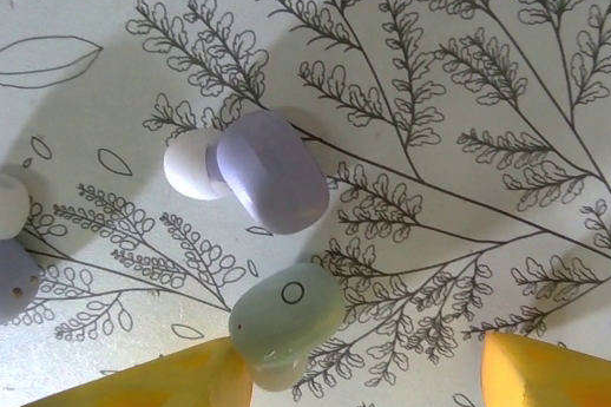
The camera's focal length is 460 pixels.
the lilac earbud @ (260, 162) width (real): 0.015 m
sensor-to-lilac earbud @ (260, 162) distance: 0.072 m
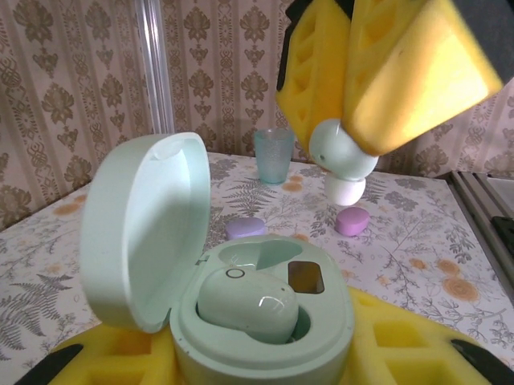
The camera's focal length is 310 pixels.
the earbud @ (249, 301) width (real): 0.013 m
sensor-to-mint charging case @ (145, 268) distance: 0.067 m
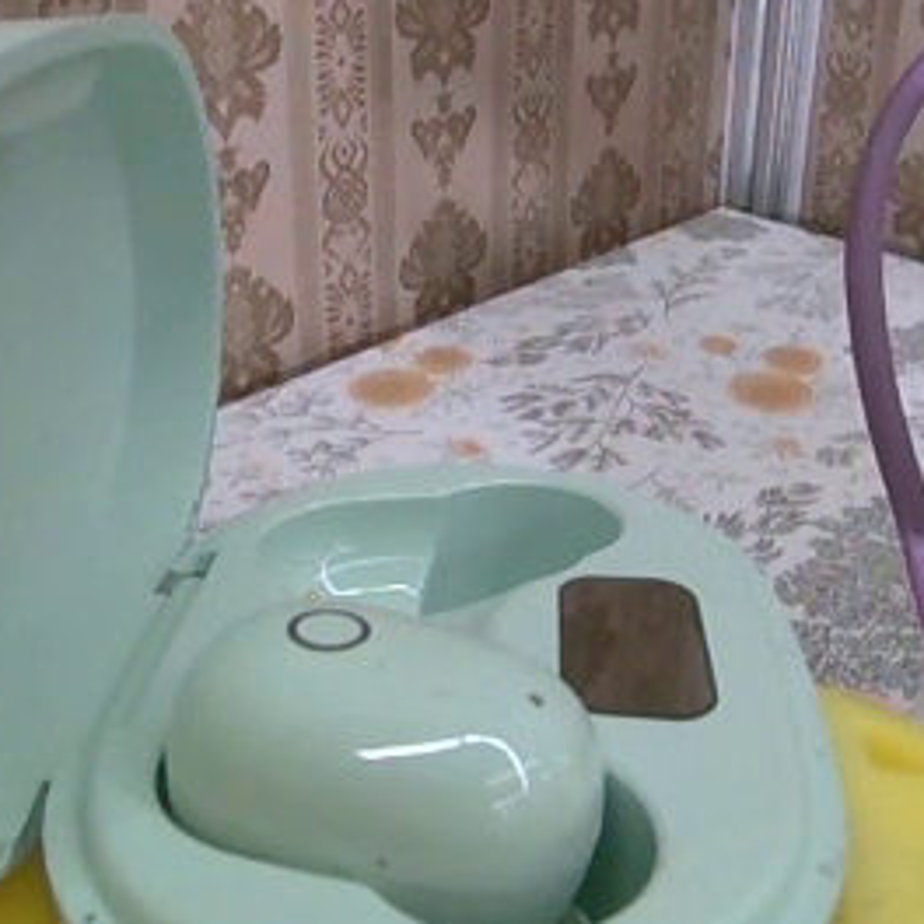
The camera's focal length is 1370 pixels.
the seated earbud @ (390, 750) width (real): 0.012 m
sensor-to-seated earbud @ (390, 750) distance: 0.061 m
